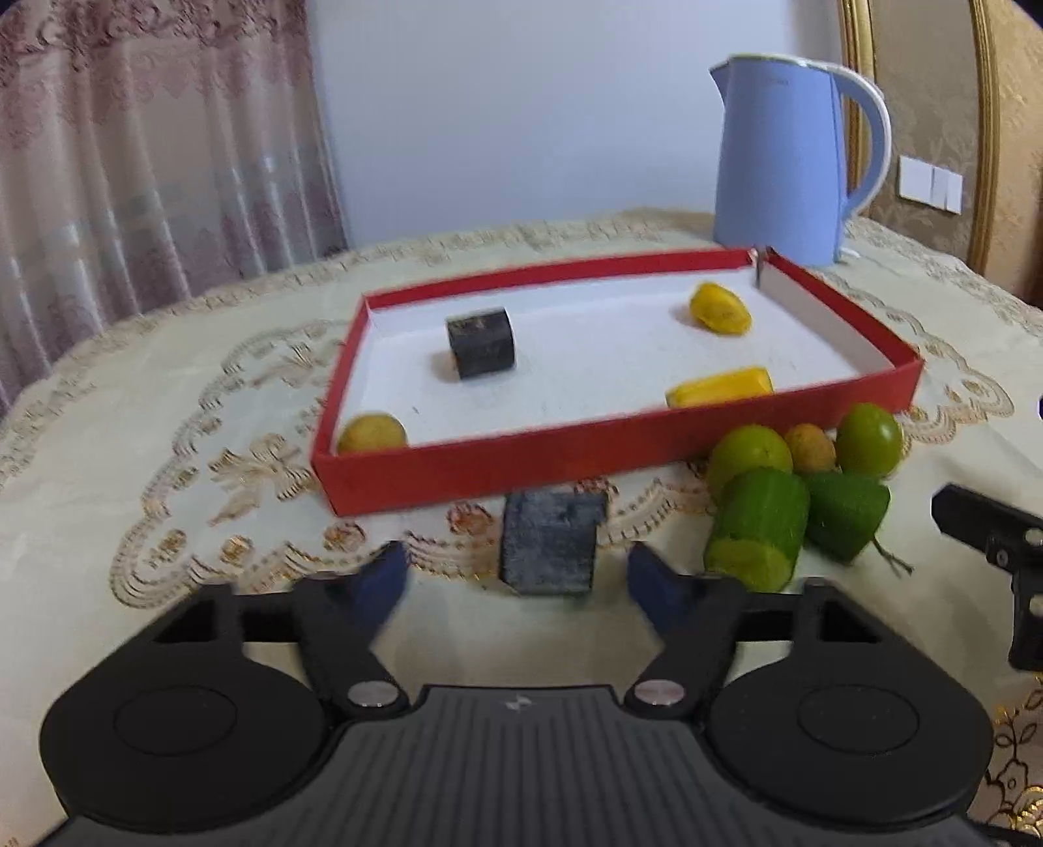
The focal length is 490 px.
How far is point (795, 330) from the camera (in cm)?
30.4
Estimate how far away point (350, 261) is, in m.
0.53
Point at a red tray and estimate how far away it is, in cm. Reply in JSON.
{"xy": [587, 466], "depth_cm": 20.0}
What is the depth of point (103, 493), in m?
0.22
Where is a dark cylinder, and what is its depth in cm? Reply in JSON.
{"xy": [481, 343], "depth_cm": 25.9}
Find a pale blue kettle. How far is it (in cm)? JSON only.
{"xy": [779, 157], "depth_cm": 38.7}
